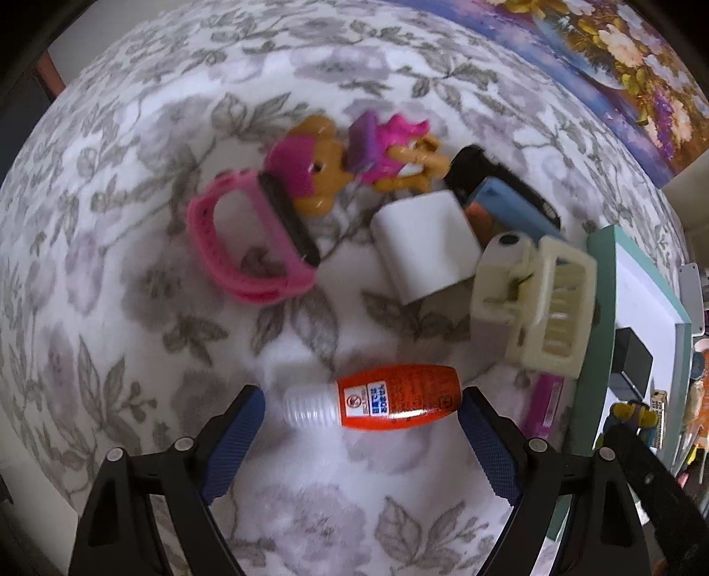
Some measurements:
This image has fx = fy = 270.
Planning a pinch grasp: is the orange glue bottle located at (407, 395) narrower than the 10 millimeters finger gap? No
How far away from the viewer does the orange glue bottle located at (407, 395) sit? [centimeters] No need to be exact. 10 centimeters
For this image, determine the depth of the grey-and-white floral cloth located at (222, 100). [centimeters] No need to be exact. 13 centimeters
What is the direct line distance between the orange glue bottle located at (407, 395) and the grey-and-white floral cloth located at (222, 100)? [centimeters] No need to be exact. 21 centimeters
